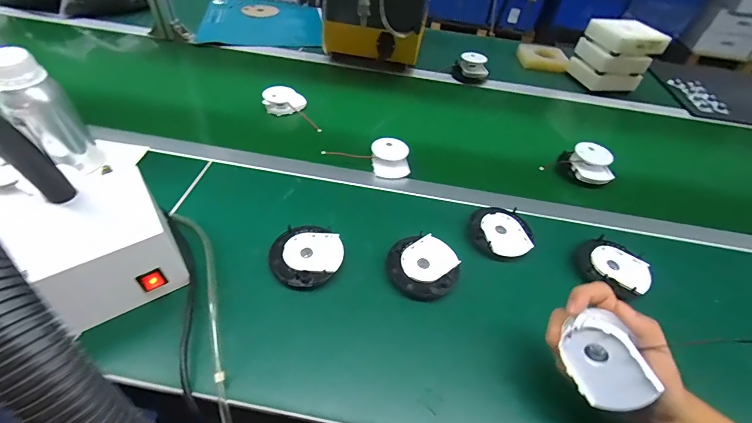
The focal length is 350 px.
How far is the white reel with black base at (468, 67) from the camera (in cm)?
91.7
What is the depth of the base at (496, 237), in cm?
53.2
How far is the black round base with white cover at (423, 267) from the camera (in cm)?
47.5
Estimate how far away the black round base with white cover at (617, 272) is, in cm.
50.8
